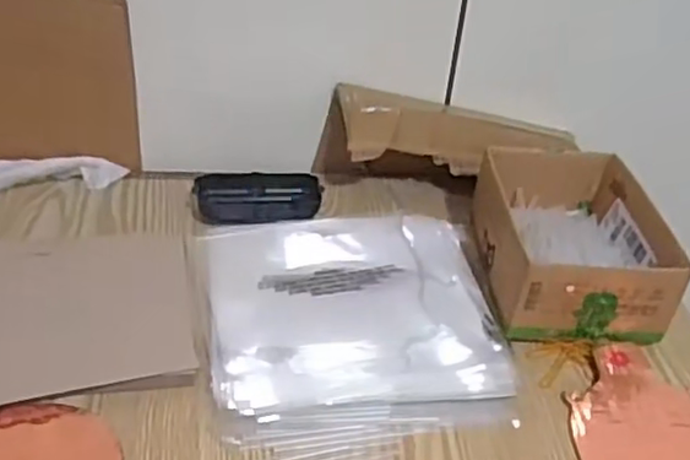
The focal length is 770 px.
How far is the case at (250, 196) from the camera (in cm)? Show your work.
Edges: (194, 200), (321, 197)
Physical span: about 11.1 cm
Apparent span = sqrt((321 - 194)^2 + (200 - 197)^2) = 127 px
Distance from the camera = focal length * physical span / apparent span = 770 * 11.1 / 127 = 67.3 cm
